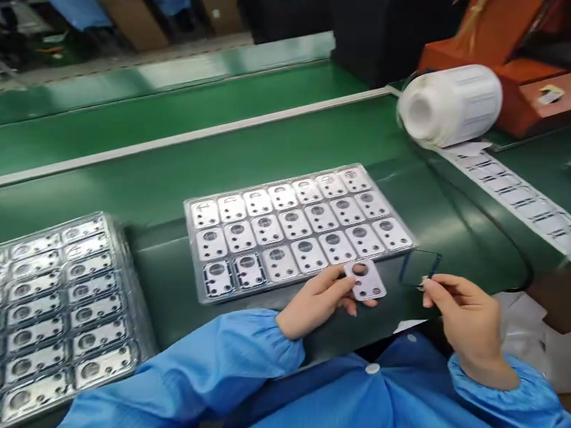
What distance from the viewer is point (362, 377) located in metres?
0.257

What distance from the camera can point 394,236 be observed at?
1.067 feet

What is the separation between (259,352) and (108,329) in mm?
221

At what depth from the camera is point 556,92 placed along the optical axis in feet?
1.124

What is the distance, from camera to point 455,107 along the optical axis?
1.173 ft

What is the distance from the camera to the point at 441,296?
8.83 inches

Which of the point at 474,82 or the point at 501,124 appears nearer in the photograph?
the point at 474,82

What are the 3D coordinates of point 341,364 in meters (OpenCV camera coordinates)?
(0.078, 0.281, 0.294)

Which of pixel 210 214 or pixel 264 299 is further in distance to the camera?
pixel 210 214

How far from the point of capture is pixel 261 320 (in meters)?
0.253

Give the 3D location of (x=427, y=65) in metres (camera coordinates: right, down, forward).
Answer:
(0.326, -0.449, 0.522)

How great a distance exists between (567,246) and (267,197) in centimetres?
49.0

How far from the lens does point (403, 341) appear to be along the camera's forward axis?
1.162 feet

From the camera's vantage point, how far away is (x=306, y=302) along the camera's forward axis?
0.249 metres

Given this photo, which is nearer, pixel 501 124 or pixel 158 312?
pixel 158 312

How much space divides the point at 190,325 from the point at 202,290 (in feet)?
0.250

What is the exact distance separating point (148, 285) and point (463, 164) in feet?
2.007

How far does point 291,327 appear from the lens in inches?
9.45

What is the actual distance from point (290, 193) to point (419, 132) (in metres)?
0.313

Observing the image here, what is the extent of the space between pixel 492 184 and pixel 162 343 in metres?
0.622

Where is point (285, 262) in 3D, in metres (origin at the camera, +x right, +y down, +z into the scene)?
(0.002, 0.095, 0.337)
